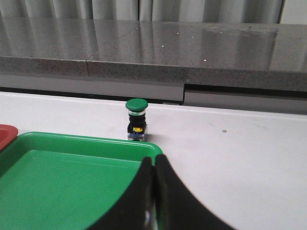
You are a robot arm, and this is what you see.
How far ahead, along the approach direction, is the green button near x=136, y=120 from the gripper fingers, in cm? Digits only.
26.8
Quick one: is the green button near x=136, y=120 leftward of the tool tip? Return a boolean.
True
